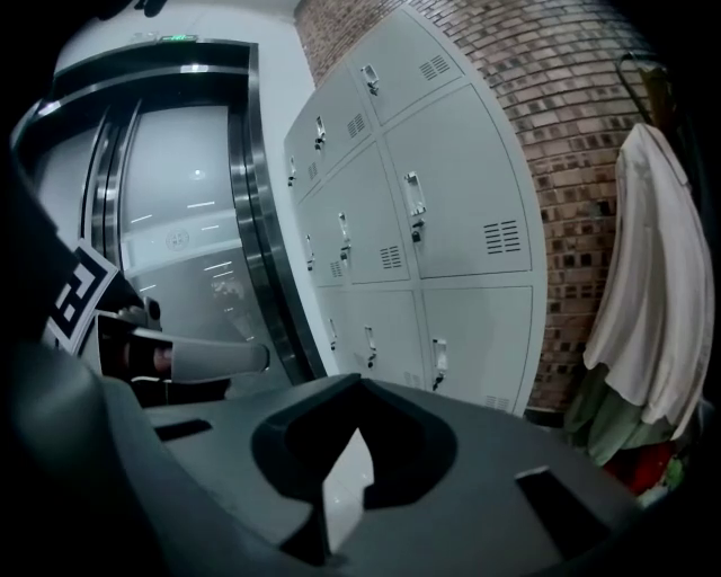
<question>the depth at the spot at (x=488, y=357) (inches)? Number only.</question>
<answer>13.6</answer>
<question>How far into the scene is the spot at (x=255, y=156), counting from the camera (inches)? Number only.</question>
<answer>27.6</answer>
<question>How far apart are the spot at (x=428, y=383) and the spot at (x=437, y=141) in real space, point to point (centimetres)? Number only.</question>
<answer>69.1</answer>
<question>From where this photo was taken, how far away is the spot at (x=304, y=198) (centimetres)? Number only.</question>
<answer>74.3</answer>
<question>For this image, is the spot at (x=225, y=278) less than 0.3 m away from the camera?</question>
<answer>no</answer>
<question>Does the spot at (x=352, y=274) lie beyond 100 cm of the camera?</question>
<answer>no</answer>
